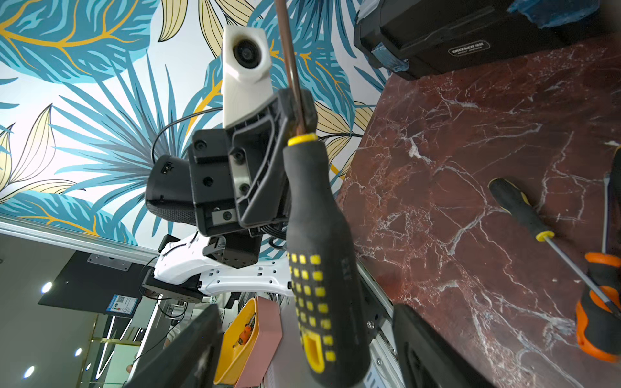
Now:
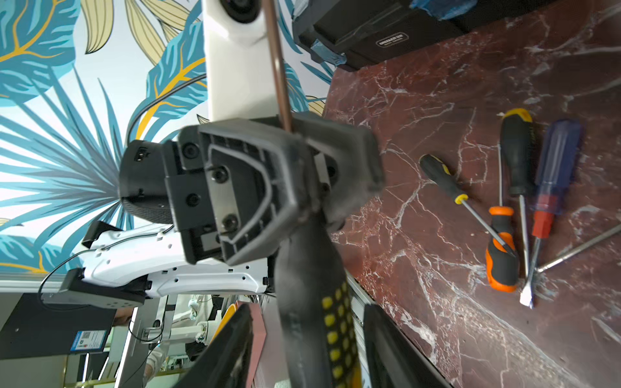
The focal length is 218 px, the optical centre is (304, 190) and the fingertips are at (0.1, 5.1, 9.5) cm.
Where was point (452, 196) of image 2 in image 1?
[533, 231]
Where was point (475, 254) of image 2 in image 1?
[556, 304]
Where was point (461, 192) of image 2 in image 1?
[546, 228]
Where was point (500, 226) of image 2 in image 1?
[602, 278]
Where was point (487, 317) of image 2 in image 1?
[568, 384]
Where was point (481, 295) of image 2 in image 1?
[562, 355]
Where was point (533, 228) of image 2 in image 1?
out of view
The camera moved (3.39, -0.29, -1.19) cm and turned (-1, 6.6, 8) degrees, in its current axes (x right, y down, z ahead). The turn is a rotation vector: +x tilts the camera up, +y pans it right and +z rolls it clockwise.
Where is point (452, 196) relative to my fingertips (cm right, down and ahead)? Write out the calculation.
Same point in image 1: (533, 231)
Lens distortion: small
Without the rotation = (533, 231) rotated by (1, -6.6, -8) degrees = (488, 196)
Disparity in x = 488 − 452 = 36 px
Pixels from centre = 488 − 304 = 184 px
Depth = (focal length × move right − pixels from centre × move ahead) ÷ disparity = (218 × 3.39 − 184 × (-1.19)) ÷ 36 = (739.02 − (-218.96)) ÷ 36 = 957.98 ÷ 36 = 26.6 cm
Right of the camera = (x − centre x) × depth ÷ focal length = (452 − 304) × 26.6 ÷ 218 = 18.1 cm
Down from the camera = (y − centre y) × depth ÷ focal length = (196 − 190) × 26.6 ÷ 218 = 0.7 cm
From the fingertips = (right, down, depth) − fingertips = (18.1, 0.7, 26.6) − (0.1, 5.1, 9.5) = (18.0, -4.4, 17.1) cm
Between the fingers? no
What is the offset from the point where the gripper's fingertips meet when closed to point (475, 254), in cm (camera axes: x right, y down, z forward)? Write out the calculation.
Same point in image 1: (556, 304)
Lens distortion: small
Without the rotation = (556, 304) rotated by (1, -6.6, -8) degrees = (514, 256)
Disparity in x = 514 − 475 = 39 px
Pixels from centre = 514 − 304 = 210 px
Depth = (focal length × move right − pixels from centre × move ahead) ÷ disparity = (218 × 3.39 − 210 × (-1.19)) ÷ 39 = (739.02 − (-249.9)) ÷ 39 = 988.92 ÷ 39 = 25.4 cm
Right of the camera ≈ 19.9 cm
Down from the camera ≈ 6.9 cm
From the fingertips = (right, down, depth) − fingertips = (19.9, 6.9, 25.4) − (0.1, 5.1, 9.5) = (19.8, 1.8, 15.9) cm
Between the fingers? no
